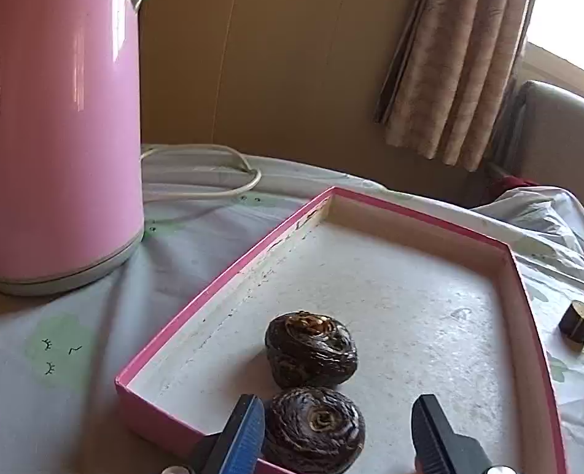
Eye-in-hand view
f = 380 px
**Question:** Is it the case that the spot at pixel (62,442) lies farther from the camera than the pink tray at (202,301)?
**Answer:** No.

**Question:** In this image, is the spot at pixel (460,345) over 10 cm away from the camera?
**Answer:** Yes.

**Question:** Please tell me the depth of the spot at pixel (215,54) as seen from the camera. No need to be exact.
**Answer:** Roughly 1.32 m.

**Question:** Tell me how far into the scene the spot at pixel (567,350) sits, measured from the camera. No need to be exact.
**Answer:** I'd say 0.25 m.

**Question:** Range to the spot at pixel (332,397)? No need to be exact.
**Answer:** Looks like 0.14 m.

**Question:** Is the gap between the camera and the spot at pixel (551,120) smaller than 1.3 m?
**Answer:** Yes.

